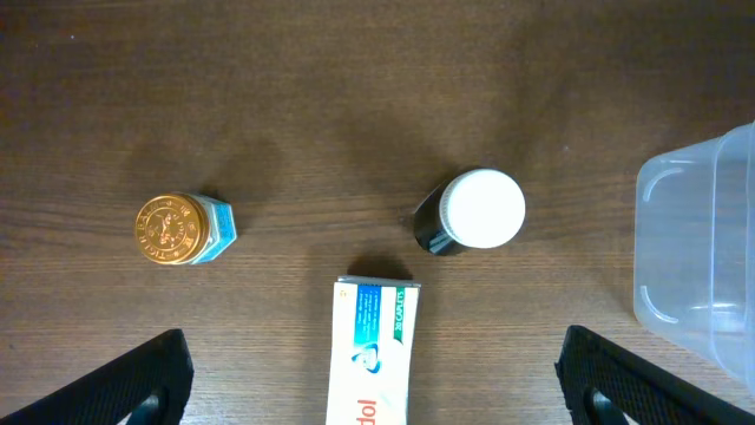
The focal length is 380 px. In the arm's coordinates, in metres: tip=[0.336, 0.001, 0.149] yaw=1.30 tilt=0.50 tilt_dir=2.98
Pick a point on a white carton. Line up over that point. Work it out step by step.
White carton: pixel (373, 301)
Where the gripper would land: (389, 279)
Offset right in the image ≈ -0.009 m
Offset up in the image ≈ -0.012 m
Image right, in the arm's axes = (cos(yaw), sin(yaw)) = (cos(1.30), sin(1.30)) = (0.267, 0.964)
Image up, in the arm's axes = (-sin(yaw), cos(yaw)) = (-0.964, 0.267)
Move = offset right * image right + offset up * image up = -0.009 * (0.267, 0.964) + (-0.012) * (-0.964, 0.267) = (0.009, -0.012) m
Goal = tip + move = (0.336, 0.001) + (0.009, -0.012) = (0.345, -0.011) m
Distance to move = sqrt(0.009^2 + (-0.012)^2) = 0.015 m
Lined up already (within 0.02 m)? 0.015 < 0.02, so yes
